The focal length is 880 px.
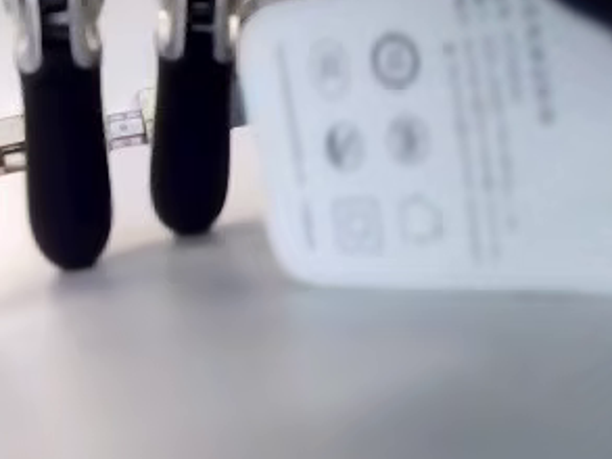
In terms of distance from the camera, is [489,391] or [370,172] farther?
[370,172]

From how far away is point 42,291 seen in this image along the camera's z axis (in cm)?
11.4

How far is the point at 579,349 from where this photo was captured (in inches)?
2.53

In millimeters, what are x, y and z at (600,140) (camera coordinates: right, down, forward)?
(26, -8, 73)

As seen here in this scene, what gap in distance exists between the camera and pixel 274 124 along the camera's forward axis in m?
0.088

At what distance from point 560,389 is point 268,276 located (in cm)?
4.8

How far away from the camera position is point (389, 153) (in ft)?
0.273

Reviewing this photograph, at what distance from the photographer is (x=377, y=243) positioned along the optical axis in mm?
86

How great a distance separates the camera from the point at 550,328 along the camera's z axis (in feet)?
0.228

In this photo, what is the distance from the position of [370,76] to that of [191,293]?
3.3 centimetres

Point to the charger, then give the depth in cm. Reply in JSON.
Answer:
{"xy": [552, 134], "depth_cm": 7.5}

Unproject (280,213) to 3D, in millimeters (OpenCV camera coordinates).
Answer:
(-3, -2, 91)

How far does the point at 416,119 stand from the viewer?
8.1cm

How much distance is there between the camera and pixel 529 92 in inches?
2.97

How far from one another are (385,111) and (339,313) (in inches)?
0.77

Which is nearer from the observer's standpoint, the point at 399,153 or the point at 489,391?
the point at 489,391
